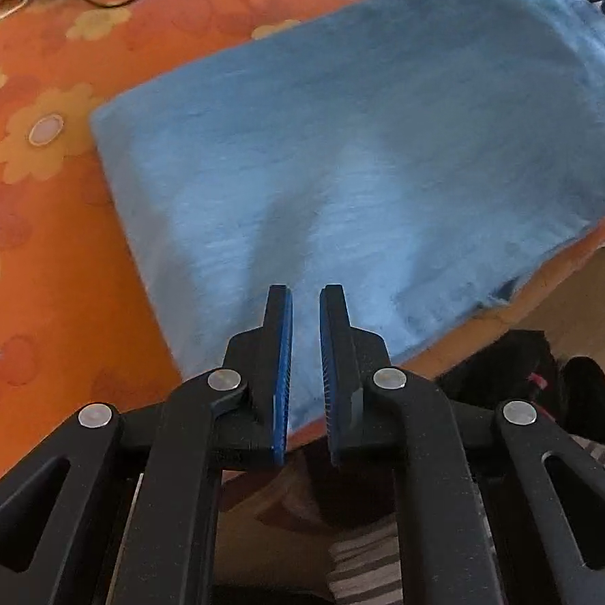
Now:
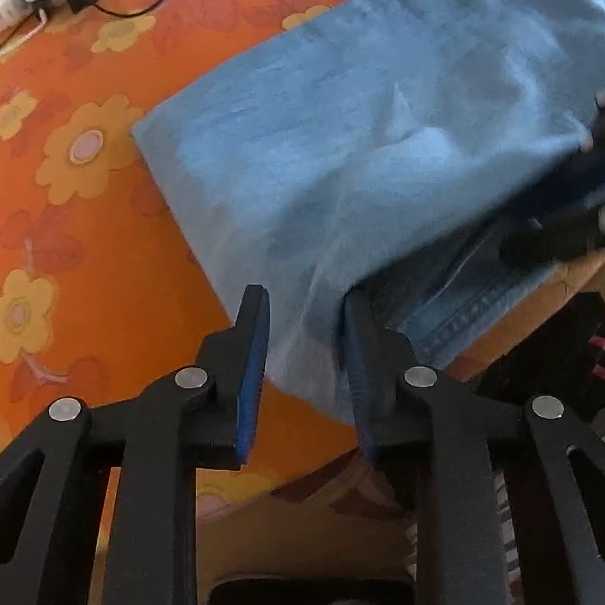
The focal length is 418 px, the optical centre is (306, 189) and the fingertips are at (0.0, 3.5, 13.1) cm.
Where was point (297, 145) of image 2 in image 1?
[249, 152]
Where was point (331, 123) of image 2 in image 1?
[287, 133]
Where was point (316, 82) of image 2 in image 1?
[277, 92]
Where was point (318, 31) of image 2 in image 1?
[286, 43]
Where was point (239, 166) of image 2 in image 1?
[189, 168]
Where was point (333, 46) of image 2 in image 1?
[299, 59]
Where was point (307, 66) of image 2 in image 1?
[271, 76]
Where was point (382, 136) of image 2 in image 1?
[335, 150]
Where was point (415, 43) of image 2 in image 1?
[380, 66]
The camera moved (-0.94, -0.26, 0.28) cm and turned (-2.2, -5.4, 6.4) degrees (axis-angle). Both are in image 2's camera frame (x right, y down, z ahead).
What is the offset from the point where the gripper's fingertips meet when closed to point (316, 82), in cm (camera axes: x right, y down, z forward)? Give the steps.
Match in image 1: (277, 92)
Lens distortion: too large to triangulate
Estimated depth ~ 26.6 cm
Right of the camera ~ 0.7 cm
Down from the camera ~ -7.0 cm
Offset = (right, down, depth) - fingertips = (0.7, -7.0, 26.6) - (0.0, 3.5, 13.1) = (0.7, -10.5, 13.5) cm
Is that point where the fingertips would close? no
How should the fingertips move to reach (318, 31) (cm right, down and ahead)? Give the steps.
Match in image 1: (286, 43)
Lens distortion: too large to triangulate
Estimated depth ~ 28.9 cm
Right of the camera ~ 0.9 cm
Down from the camera ~ -11.5 cm
Offset = (right, down, depth) - fingertips = (0.9, -11.5, 28.9) - (0.0, 3.5, 13.1) = (0.9, -15.0, 15.8) cm
Is that point where the fingertips would close? no
